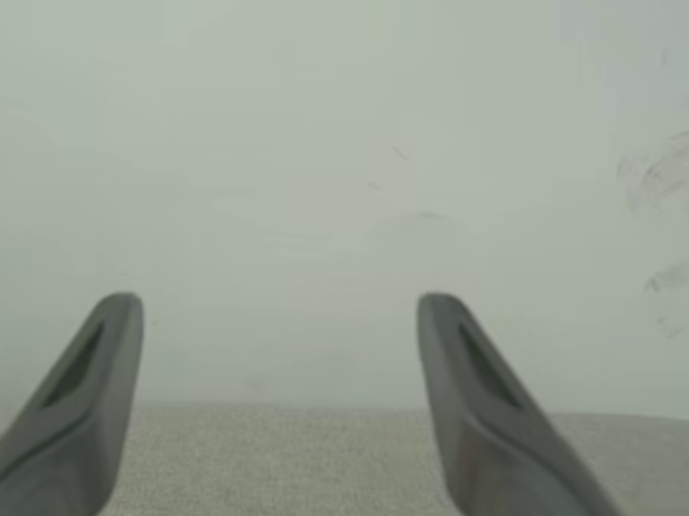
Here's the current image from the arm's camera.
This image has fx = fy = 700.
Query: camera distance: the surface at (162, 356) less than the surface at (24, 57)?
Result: No
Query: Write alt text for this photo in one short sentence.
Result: Open grey gripper fingers in front of a scuffed pale wall.
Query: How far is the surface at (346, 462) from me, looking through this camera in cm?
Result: About 36.7 centimetres
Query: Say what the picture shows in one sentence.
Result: The picture shows a gripper's two separated fingers facing a mostly bare, pale wall above a speckled grey surface.
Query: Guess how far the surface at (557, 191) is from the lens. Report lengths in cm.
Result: About 57.4 centimetres
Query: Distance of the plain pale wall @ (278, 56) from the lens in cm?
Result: About 52.7 centimetres
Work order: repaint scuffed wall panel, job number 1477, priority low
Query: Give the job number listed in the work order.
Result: Job number 1477
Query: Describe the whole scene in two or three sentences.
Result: Two grey gripper fingers reach in from the bottom of the view, one on the left and one further right. Behind them is a pale, greenish-grey wall with some dark scuff marks, mostly at the right edge. A speckled grey surface runs along the bottom, and no object is between the fingers.
